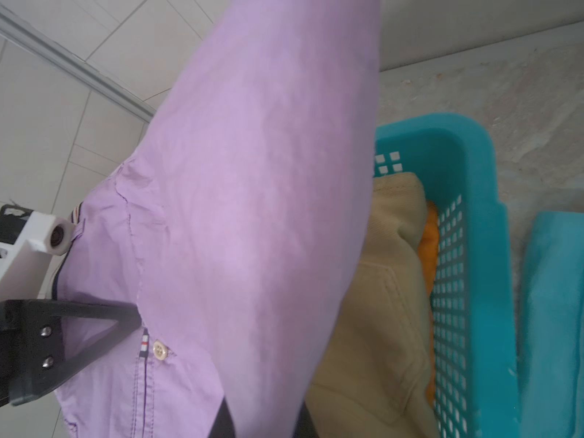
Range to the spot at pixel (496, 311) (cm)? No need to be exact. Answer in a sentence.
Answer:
In this image, the depth of the spot at pixel (496, 311) is roughly 14 centimetres.
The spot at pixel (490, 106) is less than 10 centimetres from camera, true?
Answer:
nope
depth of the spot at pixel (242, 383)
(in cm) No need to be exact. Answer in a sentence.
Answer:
From where the picture was taken, the spot at pixel (242, 383) is about 8 centimetres away.
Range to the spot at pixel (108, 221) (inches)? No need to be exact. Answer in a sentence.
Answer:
The spot at pixel (108, 221) has a depth from the camera of 8 inches.
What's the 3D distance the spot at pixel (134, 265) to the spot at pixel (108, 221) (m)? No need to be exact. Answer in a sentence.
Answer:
The spot at pixel (134, 265) and the spot at pixel (108, 221) are 0.05 metres apart.
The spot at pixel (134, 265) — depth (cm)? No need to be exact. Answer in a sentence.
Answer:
The distance from the camera to the spot at pixel (134, 265) is 20 centimetres.
